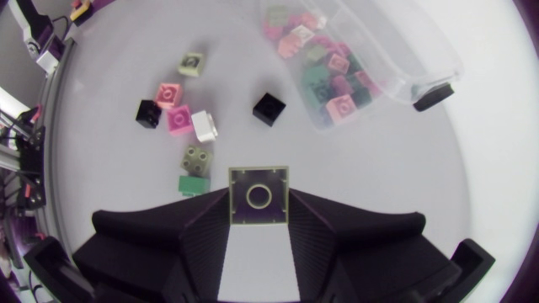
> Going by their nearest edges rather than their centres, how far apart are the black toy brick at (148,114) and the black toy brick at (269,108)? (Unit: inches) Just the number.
5.2
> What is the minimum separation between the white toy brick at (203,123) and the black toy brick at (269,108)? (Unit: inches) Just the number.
2.0
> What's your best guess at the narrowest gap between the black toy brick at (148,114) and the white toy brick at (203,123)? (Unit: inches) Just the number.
2.3
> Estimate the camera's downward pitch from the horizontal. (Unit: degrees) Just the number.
75
